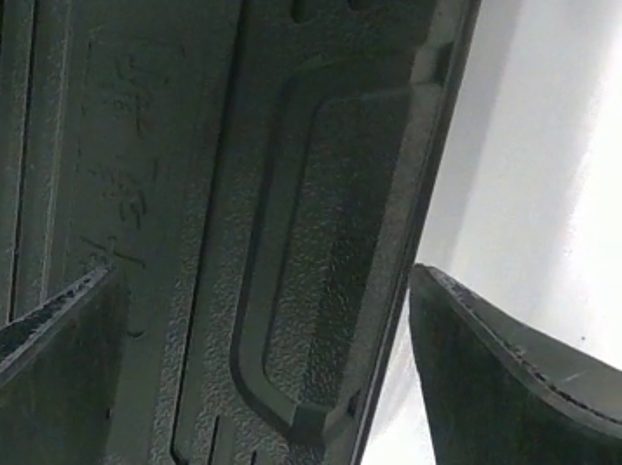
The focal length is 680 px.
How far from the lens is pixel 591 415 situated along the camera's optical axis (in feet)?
0.238

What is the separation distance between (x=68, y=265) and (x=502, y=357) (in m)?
0.132

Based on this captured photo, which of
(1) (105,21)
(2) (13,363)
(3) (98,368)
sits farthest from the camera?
(1) (105,21)

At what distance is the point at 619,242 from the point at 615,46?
0.053 meters

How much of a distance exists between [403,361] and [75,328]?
0.136 meters

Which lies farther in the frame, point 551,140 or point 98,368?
point 551,140

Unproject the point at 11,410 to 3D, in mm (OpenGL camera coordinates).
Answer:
(-37, -22, -85)

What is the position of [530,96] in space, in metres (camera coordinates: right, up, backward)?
(0.061, 0.038, -0.189)

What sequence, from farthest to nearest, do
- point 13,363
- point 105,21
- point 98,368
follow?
point 105,21
point 98,368
point 13,363

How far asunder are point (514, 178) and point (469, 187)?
0.043 ft

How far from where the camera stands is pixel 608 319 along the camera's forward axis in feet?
0.642

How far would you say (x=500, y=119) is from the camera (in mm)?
194

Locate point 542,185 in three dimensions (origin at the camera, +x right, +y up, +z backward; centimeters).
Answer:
(6.6, 1.4, -19.4)

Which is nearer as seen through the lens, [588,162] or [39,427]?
[39,427]

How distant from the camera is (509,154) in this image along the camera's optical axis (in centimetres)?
19.6

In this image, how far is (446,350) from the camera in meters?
0.121

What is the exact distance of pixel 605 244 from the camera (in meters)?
0.191

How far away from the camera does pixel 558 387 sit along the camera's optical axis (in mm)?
84

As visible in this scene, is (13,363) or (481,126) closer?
(13,363)

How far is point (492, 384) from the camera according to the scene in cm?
9.6

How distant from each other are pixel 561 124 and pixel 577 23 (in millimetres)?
27

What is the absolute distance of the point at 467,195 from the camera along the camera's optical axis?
0.204 meters

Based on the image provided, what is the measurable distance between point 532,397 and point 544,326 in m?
0.129
